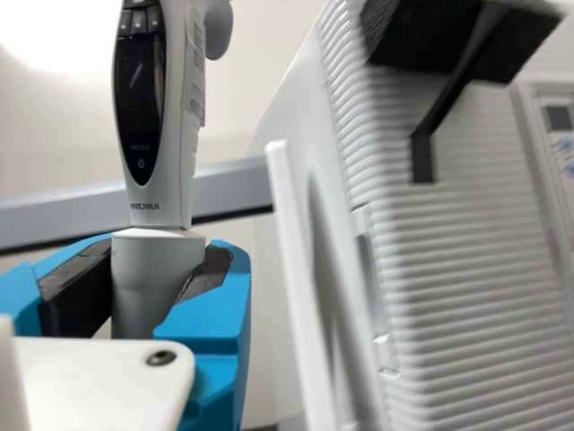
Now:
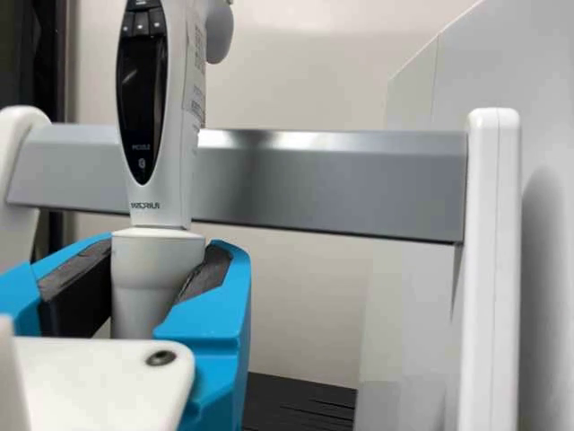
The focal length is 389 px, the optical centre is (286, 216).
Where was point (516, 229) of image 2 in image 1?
[295, 190]
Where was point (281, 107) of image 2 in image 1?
hidden
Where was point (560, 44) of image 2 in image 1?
[301, 108]
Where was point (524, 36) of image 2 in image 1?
[290, 109]
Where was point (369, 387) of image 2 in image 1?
[280, 383]
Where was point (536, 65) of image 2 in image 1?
[297, 120]
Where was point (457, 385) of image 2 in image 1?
[284, 268]
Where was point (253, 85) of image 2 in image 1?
hidden
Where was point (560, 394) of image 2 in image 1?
[338, 267]
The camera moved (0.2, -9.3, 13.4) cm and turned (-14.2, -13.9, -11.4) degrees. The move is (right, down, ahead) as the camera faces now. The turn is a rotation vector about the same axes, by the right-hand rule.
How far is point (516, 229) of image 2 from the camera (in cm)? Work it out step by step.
Match in image 1: (295, 190)
Lens distortion: small
With the camera's turn undone = (295, 190) rotated by (14.2, 13.9, 11.4) degrees = (410, 99)
Shift in y = 99 − 229 = -130 px
Pixels from centre = 99 − 216 = -117 px
Depth = (focal length × move down − pixels from centre × move ahead) ÷ shift = (389 × (-9.3) − (-117) × 13.4) ÷ (-130) = (-3617.7 − (-1567.8)) ÷ (-130) = -2049.9 ÷ (-130) = 15.8 cm
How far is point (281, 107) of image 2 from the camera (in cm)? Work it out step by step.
Match in image 1: hidden, so can't triangulate
Estimated depth ≈ 91.9 cm
